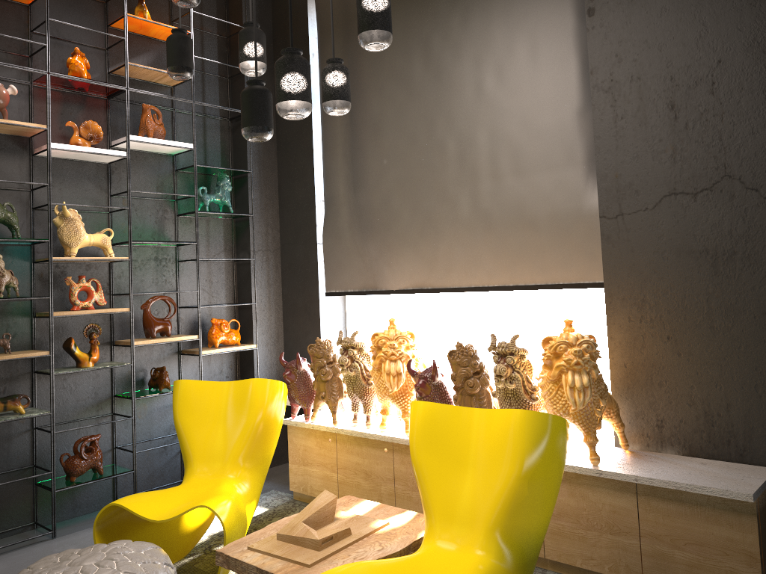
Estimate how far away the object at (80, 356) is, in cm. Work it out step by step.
Edge pixels: (89, 323), (89, 367)
Actual span ≈ 27.4 cm
Apparent span = 367 - 323 = 44 px
Focal length ≈ 660 px
Distance from the camera = focal length × actual span / apparent span = 660 × 27.4 / 44 = 411.0 cm
